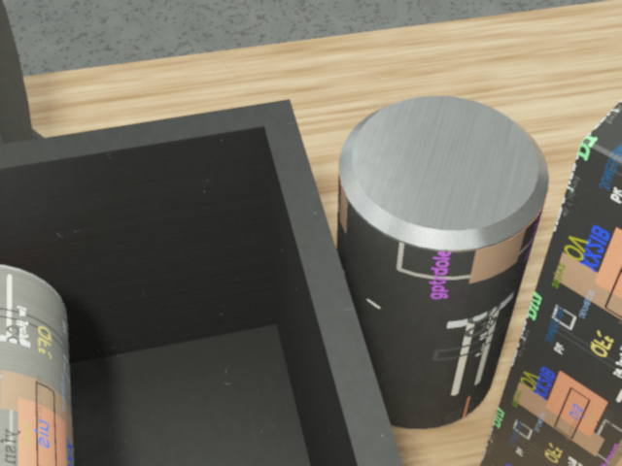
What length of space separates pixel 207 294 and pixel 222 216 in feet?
0.15

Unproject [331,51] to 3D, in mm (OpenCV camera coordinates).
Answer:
(11, -99, 510)

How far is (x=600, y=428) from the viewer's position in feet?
0.92

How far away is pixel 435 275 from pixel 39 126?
10.55 inches

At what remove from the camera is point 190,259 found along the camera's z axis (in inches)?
13.72

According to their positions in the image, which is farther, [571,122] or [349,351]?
[571,122]

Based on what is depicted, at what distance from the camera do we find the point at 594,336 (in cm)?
25.7

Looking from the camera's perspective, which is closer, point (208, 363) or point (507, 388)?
point (507, 388)

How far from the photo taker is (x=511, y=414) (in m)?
0.31

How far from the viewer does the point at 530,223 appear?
0.28m

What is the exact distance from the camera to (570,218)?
23.4 centimetres

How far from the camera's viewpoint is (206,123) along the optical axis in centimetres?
30.5

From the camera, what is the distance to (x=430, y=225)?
0.901ft

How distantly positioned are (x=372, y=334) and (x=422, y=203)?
0.204ft

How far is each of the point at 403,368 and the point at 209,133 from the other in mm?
107

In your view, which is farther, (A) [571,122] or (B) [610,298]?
(A) [571,122]

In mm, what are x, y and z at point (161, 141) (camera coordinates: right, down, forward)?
(-48, -29, 300)
